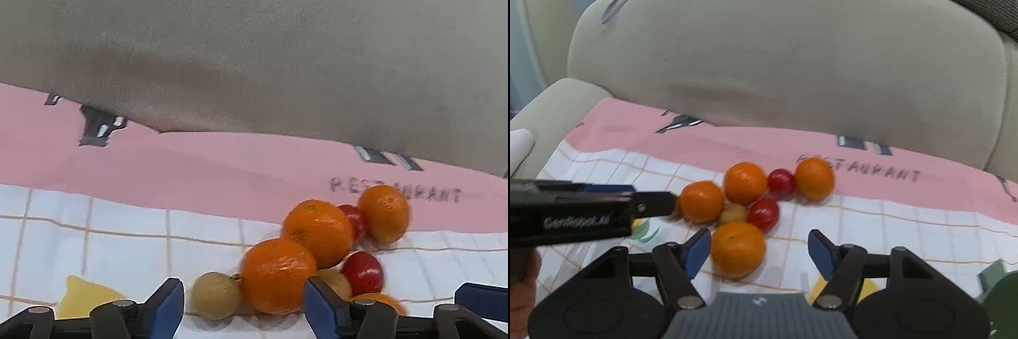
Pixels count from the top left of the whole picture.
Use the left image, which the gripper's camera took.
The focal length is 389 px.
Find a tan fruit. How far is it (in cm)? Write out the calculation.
Pixel: (215, 295)
Edges: (216, 272), (216, 319)
Size in pixels = 319 − 272 = 47 px
True size ≈ 2.5 cm
Distance = focal length × true size / size in pixels = 389 × 2.5 / 47 = 20.7 cm
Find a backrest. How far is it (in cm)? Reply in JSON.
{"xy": [189, 2], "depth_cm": 29.2}
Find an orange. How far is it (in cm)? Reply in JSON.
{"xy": [279, 275], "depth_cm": 19.3}
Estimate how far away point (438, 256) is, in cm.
29.2
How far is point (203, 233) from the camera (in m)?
0.24
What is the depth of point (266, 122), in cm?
35.6
